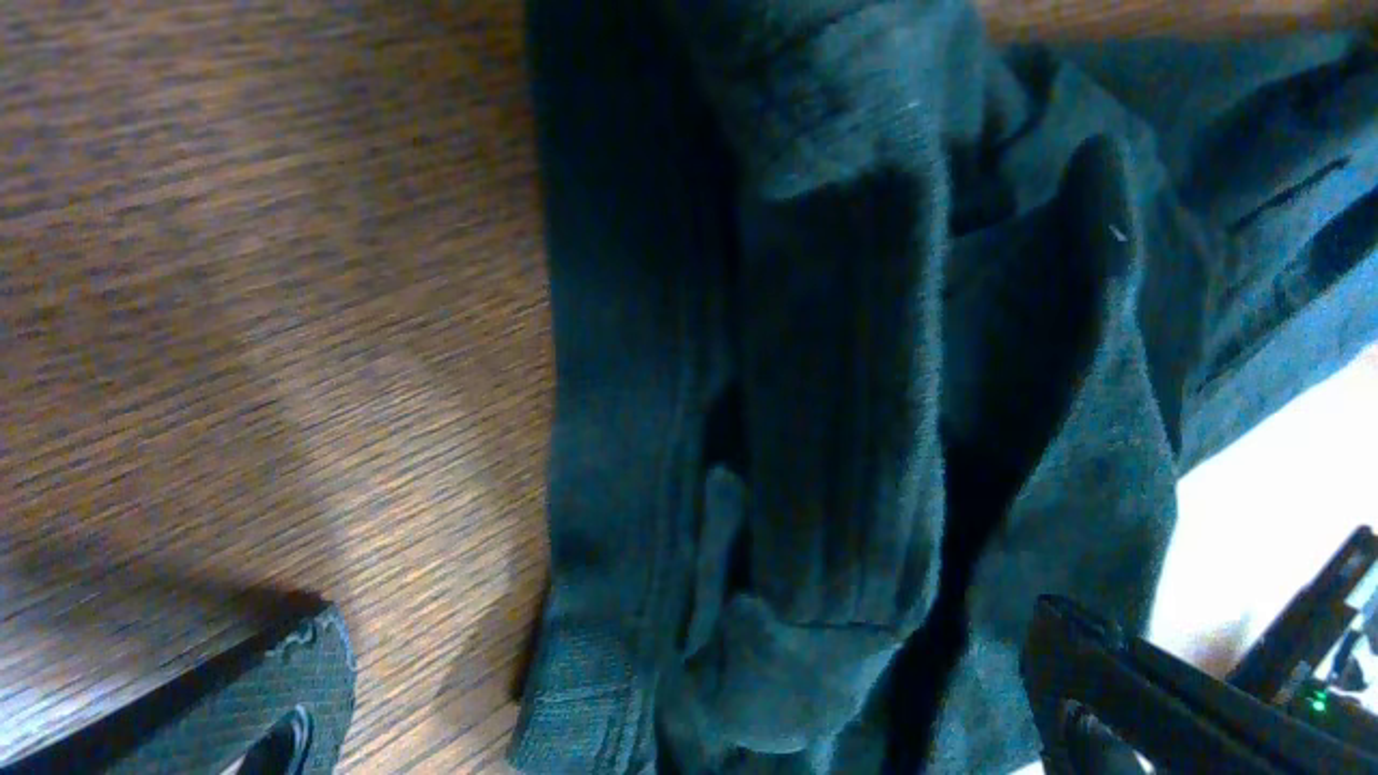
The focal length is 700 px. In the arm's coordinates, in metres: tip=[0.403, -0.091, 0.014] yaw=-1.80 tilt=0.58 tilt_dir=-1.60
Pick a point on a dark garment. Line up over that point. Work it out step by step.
Dark garment: pixel (959, 272)
Where the gripper would land: (610, 555)
Offset right in the picture ≈ 0.064 m
Offset up in the picture ≈ 0.042 m
Picture right, in the arm's axes = (cos(yaw), sin(yaw)) = (cos(-1.80), sin(-1.80)) = (-0.227, -0.974)
Picture up, in the arm's axes = (-sin(yaw), cos(yaw)) = (0.974, -0.227)
Move = offset right · picture right + offset up · picture up = 0.064 · (-0.227, -0.974) + 0.042 · (0.974, -0.227) = (0.026, -0.072) m
New position = tip + move = (0.403, -0.091) + (0.026, -0.072) = (0.429, -0.163) m
Length of the move = √(0.026² + (-0.072)²) = 0.077 m
Lined up before the move (within 0.02 m)? 0.077 ≥ 0.02, so no
